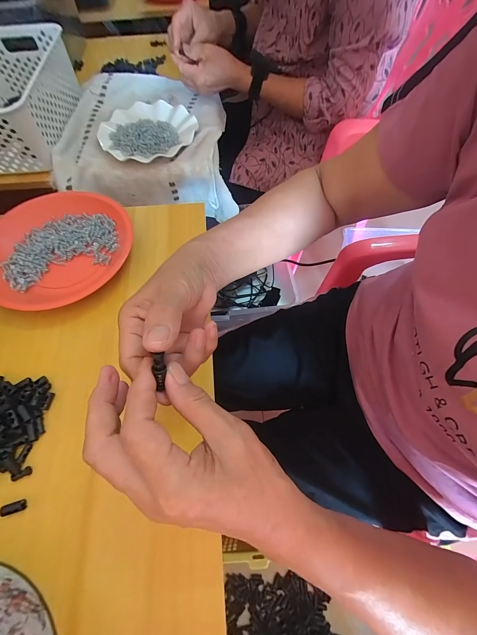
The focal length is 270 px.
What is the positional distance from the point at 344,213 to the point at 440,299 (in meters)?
0.165

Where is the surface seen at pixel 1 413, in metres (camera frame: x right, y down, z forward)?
(-0.236, 0.095, 0.266)

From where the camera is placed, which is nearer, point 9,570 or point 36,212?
point 9,570

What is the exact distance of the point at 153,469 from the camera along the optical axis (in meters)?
0.143

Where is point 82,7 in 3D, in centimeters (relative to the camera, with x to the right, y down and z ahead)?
(-49.4, -98.1, 84.9)

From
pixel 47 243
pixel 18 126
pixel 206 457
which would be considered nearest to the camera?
pixel 206 457

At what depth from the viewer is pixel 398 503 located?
1.079ft

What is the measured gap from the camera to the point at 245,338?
448mm

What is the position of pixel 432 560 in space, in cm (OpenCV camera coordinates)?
(14.9, 18.7, 20.6)

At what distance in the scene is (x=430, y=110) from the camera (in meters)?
0.204

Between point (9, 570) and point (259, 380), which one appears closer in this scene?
point (9, 570)

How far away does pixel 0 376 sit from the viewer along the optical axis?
0.961 ft

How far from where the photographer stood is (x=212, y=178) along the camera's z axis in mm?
504

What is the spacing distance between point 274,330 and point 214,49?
538 mm

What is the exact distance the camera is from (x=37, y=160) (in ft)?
1.596

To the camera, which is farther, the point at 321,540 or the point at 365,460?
the point at 365,460

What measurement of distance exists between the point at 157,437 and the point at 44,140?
0.583 m

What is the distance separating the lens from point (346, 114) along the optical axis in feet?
1.786

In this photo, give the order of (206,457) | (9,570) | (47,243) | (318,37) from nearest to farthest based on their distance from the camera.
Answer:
(206,457), (9,570), (47,243), (318,37)

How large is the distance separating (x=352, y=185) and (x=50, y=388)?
392 millimetres

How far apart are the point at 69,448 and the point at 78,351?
0.347 ft

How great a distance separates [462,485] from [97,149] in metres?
0.751

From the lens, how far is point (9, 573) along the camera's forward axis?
219 mm
